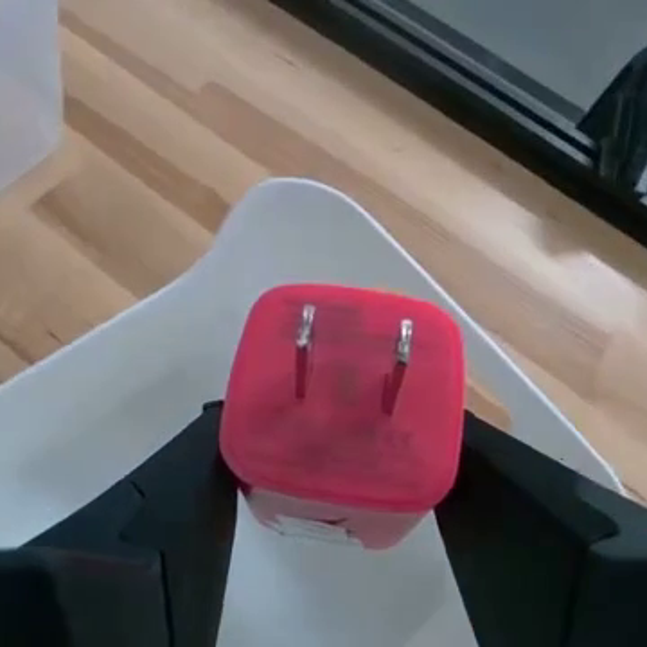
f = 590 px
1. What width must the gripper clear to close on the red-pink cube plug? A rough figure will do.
3cm
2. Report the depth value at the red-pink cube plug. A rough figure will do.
8cm
